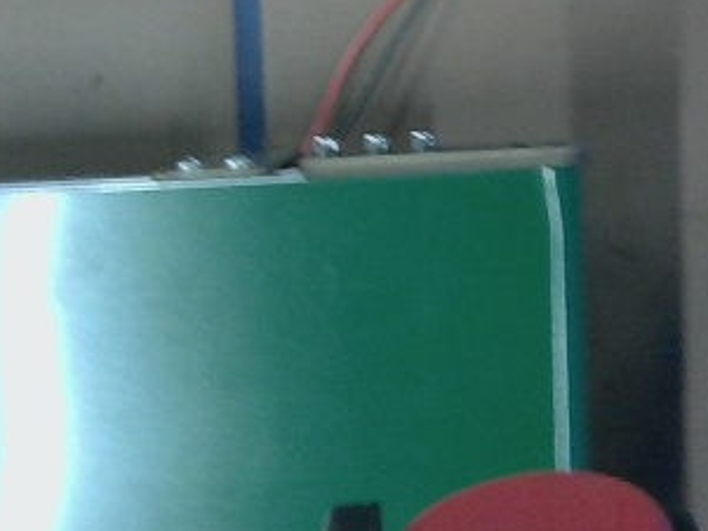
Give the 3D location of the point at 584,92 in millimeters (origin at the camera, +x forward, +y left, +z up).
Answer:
(369, -79, 59)

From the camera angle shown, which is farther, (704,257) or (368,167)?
(704,257)

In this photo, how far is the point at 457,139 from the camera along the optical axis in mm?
379

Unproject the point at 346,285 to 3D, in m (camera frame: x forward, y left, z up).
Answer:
(0.324, 0.002, -0.006)

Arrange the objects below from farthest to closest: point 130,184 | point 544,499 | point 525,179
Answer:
point 130,184, point 525,179, point 544,499

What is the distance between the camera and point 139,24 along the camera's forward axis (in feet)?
1.27

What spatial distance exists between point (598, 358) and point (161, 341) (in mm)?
153

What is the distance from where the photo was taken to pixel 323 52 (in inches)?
14.97

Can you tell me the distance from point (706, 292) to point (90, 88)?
23.0 centimetres

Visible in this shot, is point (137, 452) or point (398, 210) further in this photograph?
point (137, 452)

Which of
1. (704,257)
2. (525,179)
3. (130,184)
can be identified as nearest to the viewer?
(525,179)

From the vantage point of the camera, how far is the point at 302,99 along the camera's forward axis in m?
0.39

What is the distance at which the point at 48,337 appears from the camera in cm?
34.1

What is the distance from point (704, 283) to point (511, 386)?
97 millimetres

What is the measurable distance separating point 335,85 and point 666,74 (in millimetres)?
115

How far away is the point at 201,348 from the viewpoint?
334mm

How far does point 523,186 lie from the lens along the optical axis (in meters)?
0.31

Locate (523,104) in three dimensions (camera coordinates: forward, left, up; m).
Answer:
(0.373, -0.059, 0.056)

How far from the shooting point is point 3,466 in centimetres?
35.1

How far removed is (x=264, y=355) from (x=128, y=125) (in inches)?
4.49

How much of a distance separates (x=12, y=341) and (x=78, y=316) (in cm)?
2.3

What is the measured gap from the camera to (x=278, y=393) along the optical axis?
1.094ft
